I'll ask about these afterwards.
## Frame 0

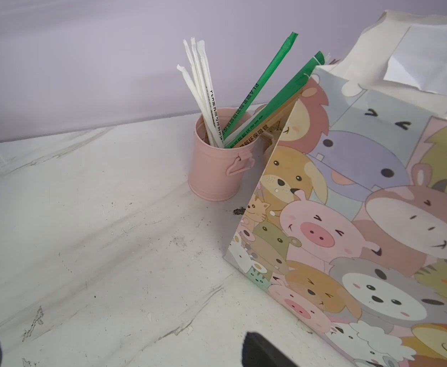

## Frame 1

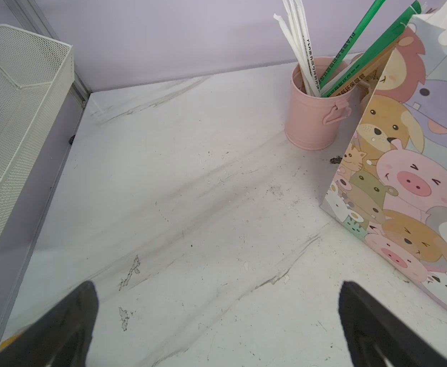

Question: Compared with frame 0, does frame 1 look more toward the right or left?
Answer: left

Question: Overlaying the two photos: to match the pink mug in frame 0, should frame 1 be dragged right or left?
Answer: left

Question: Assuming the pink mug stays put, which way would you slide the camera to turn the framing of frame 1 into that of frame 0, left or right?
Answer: right

